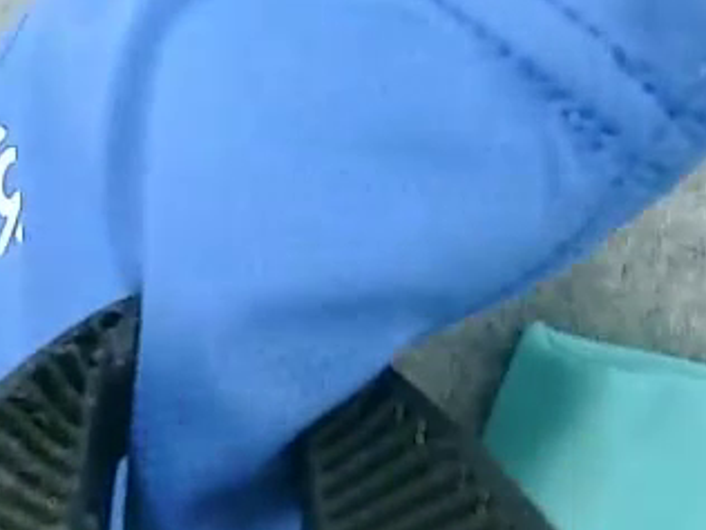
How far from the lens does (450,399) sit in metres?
0.255

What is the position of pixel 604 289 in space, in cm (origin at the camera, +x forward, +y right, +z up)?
(26.2, 6.3, -0.6)

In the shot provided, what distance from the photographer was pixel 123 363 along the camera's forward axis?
0.398 ft

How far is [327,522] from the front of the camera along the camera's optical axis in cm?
10.0

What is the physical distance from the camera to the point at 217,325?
11.7 cm

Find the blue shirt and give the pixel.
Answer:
(398, 54)

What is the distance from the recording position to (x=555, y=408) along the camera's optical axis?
0.785ft

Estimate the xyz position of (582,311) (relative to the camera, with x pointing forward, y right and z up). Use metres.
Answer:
(0.261, 0.057, -0.011)

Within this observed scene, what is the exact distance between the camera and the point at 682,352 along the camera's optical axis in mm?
268

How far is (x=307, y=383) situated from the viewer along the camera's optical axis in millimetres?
115

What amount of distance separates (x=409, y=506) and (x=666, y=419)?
0.158 metres

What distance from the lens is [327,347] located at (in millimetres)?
115

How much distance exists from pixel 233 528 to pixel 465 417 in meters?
0.138
